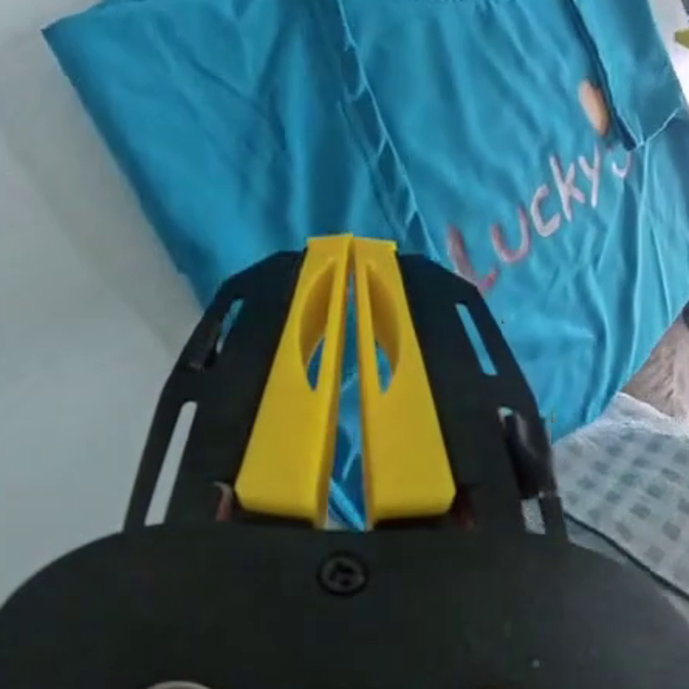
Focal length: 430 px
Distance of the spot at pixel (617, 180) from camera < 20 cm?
no
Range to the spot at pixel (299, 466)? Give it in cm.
7.2 cm
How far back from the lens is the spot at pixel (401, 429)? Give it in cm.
7.6 cm
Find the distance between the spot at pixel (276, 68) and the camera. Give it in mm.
196 mm
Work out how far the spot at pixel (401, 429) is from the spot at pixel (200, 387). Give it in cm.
3.8 cm
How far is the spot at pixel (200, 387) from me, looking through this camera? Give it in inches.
3.2 in
